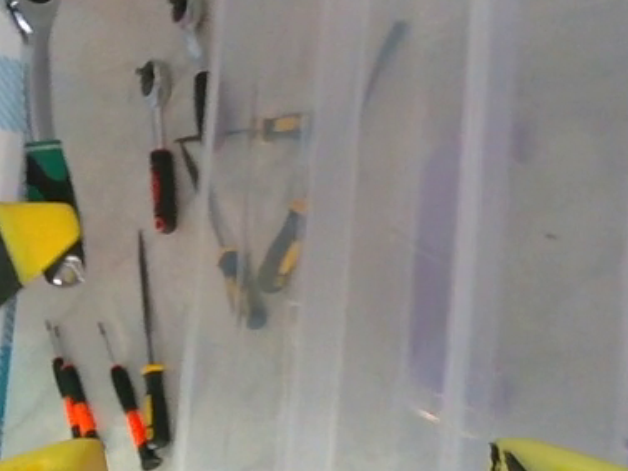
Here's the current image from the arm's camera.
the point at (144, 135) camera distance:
22 in
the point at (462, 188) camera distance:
7 in
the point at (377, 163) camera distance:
14 in
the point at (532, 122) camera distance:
12 in
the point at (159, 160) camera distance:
20 in
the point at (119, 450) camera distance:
21 in
